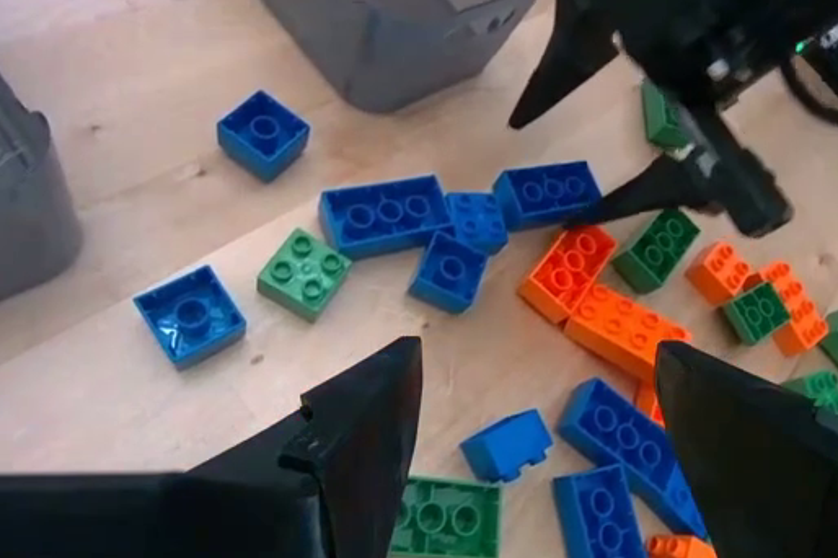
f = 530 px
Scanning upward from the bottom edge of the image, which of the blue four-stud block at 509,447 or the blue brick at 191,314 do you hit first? the blue four-stud block
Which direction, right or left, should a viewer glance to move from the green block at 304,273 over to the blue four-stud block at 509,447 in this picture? right
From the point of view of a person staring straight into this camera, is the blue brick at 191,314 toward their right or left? right
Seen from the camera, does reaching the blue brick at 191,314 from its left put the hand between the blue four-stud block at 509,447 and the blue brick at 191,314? no
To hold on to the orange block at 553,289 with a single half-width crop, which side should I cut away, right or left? left
